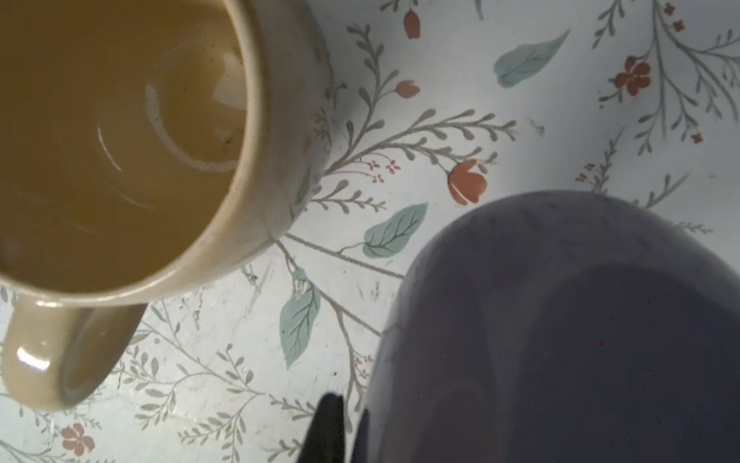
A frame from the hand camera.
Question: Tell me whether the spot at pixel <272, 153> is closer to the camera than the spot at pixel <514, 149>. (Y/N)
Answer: Y

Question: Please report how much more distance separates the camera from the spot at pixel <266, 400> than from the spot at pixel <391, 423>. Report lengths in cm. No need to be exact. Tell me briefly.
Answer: Around 12 centimetres deeper.

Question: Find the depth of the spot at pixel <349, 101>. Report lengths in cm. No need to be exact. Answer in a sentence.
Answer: The depth is 17 centimetres.

